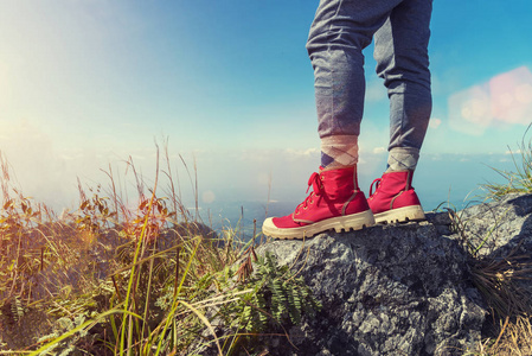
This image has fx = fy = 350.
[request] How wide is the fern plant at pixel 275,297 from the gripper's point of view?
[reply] 15.6 centimeters
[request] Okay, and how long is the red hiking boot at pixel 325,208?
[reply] 27.0 centimeters
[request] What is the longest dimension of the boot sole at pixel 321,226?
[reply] 27.6 centimeters
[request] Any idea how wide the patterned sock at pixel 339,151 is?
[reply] 9.1 centimeters
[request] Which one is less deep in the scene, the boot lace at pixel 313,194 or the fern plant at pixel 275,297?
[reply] The fern plant
